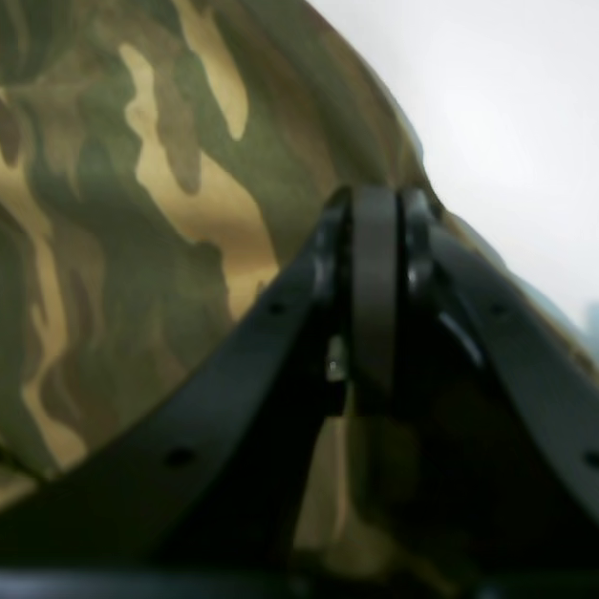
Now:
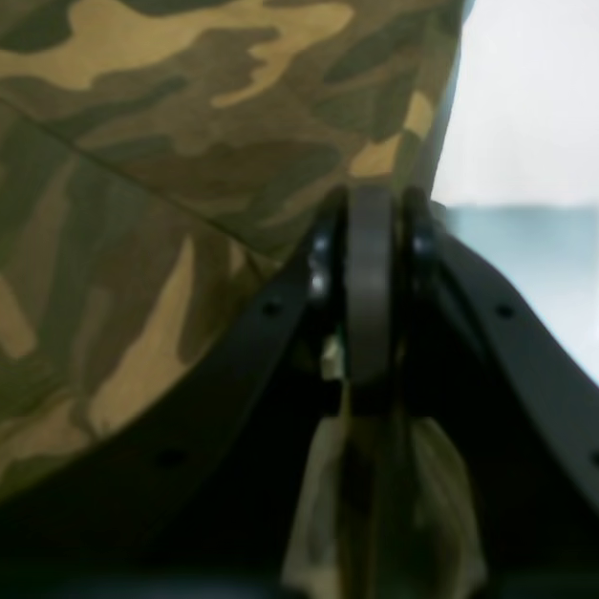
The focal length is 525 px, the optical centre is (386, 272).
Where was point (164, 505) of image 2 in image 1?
on the gripper
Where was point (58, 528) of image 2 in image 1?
on the gripper
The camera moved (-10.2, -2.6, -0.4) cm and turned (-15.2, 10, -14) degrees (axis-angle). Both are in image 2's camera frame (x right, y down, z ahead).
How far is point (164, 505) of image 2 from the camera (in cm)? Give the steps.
In image 1: it moves with the camera, so can't triangulate
Estimated depth ≈ 4.9 cm
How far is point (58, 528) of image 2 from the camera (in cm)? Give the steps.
In image 1: it moves with the camera, so can't triangulate
Estimated depth ≈ 4.7 cm
